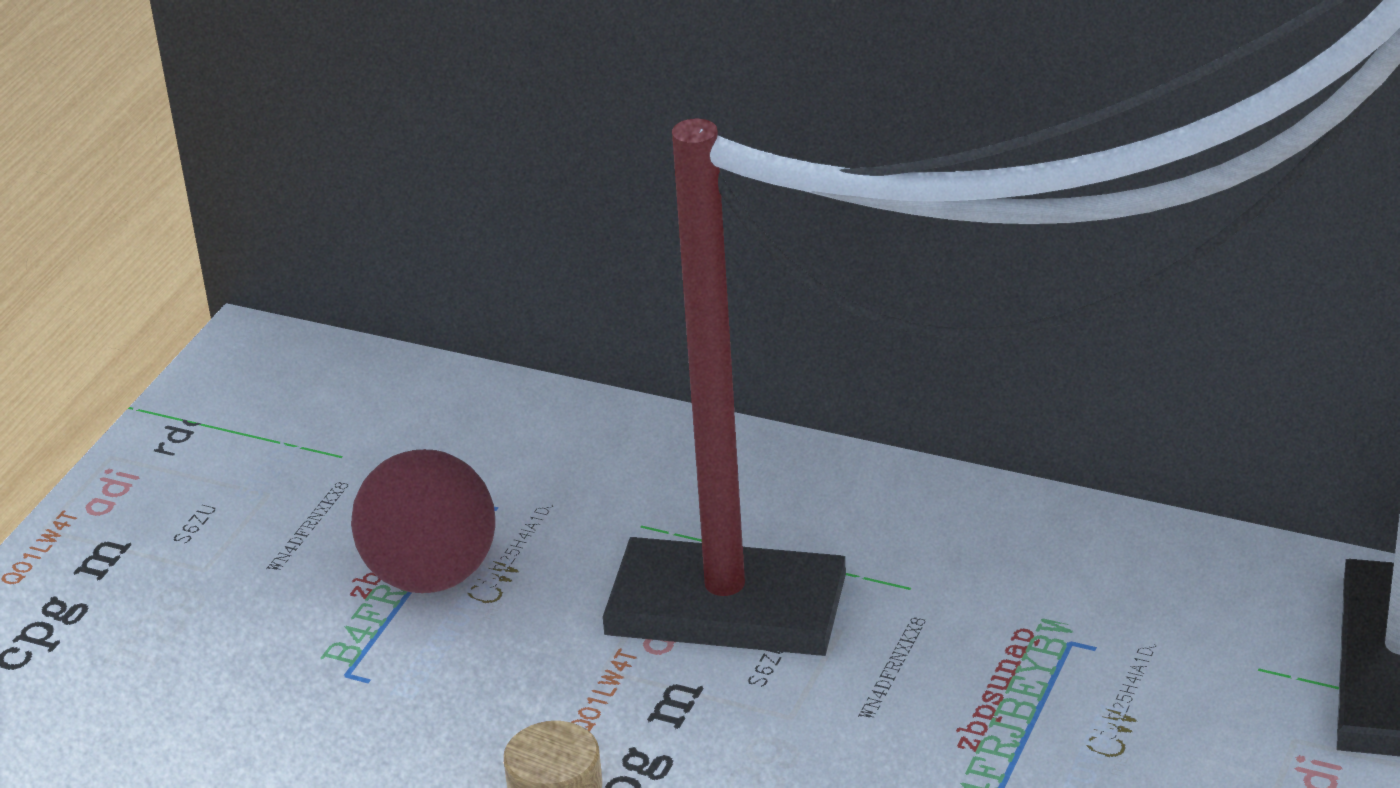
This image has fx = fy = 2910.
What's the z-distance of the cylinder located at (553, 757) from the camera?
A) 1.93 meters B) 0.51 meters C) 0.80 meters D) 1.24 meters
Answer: D)
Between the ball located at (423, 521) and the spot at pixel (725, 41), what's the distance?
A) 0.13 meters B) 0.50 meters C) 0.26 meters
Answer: C)
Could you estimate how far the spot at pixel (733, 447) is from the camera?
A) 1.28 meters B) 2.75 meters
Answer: A)
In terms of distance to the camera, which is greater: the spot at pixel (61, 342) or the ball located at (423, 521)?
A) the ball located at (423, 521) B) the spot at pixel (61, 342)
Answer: B)
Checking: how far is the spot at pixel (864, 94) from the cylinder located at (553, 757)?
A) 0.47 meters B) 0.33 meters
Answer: B)
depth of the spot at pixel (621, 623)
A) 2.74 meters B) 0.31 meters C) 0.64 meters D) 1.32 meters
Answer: D)
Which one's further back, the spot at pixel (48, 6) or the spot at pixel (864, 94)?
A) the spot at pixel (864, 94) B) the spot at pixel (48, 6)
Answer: B)
